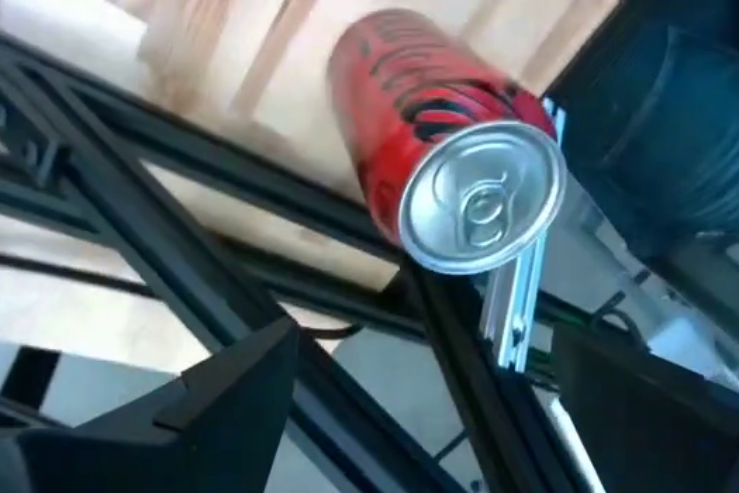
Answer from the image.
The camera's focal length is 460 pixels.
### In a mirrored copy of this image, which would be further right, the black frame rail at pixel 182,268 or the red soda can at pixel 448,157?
The black frame rail.

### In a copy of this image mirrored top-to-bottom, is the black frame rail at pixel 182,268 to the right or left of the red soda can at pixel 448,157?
Left.

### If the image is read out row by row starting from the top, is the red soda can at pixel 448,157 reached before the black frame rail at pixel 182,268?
Yes.

